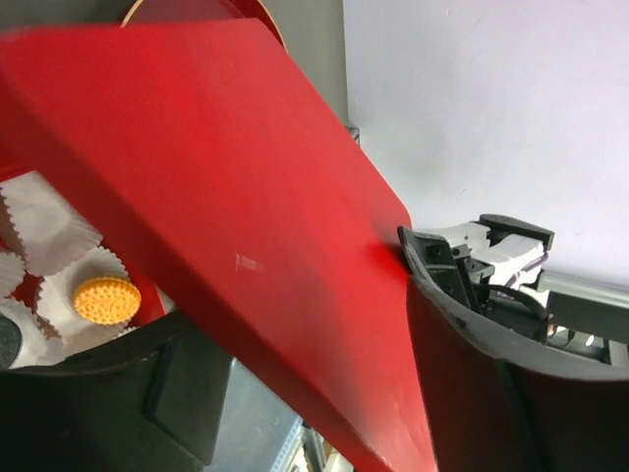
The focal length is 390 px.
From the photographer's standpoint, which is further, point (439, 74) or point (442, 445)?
point (439, 74)

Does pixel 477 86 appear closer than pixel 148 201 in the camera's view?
No

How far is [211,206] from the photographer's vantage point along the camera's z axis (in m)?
0.109

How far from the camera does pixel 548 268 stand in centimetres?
81.0

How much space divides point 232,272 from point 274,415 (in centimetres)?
69.6

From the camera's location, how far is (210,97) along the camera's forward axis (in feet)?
0.464

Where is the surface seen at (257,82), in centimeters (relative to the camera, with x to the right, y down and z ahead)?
(-3.1, -7.6, 18.9)

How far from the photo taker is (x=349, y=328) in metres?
0.145

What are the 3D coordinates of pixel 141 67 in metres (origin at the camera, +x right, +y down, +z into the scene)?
(-0.053, -0.051, 0.114)

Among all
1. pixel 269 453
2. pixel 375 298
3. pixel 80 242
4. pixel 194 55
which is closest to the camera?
pixel 194 55

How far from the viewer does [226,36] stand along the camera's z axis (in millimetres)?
186

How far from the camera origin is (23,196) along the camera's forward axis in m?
0.251

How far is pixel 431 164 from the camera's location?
0.787m

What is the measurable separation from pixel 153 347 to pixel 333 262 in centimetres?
9.1

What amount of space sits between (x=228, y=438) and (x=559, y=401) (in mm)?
615

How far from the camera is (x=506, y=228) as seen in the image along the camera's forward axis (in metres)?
0.601

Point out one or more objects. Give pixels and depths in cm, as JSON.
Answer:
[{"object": "lid", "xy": [226, 187], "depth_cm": 12.0}, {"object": "orange cookie", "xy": [103, 300], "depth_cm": 29.9}]

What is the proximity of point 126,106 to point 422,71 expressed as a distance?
0.685 m
